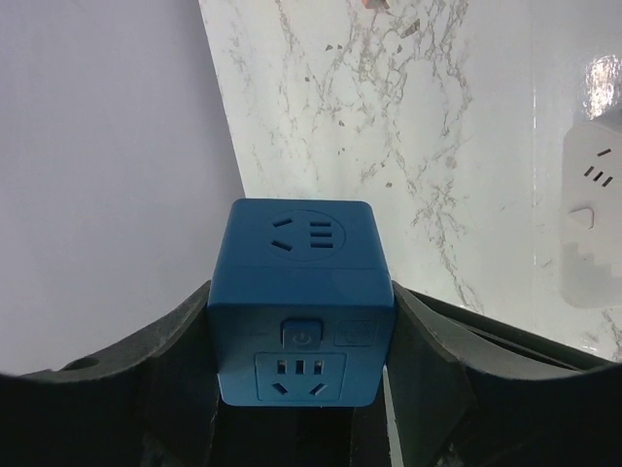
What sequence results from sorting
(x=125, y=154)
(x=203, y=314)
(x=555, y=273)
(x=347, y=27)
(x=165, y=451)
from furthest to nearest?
(x=125, y=154), (x=347, y=27), (x=555, y=273), (x=203, y=314), (x=165, y=451)

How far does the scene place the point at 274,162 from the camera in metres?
0.664

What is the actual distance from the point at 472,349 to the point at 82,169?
75.7cm

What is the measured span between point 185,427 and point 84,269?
0.723 meters

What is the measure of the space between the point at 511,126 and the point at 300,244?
274 mm

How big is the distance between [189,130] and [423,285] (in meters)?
0.565

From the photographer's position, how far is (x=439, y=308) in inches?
18.36

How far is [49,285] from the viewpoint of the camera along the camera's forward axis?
678mm

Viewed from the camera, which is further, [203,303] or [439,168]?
[439,168]

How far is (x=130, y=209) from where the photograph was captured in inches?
29.03

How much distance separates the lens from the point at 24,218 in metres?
0.641

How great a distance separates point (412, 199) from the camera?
0.439 meters

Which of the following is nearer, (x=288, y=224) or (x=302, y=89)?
(x=288, y=224)

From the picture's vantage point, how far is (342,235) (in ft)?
0.451

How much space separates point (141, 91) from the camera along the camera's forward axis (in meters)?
0.712

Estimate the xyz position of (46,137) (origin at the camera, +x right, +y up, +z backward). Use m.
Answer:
(-0.447, 0.164, -0.639)

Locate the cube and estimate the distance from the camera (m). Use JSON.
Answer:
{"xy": [299, 292], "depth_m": 0.116}

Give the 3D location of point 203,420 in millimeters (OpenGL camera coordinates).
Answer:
(-32, -56, -113)
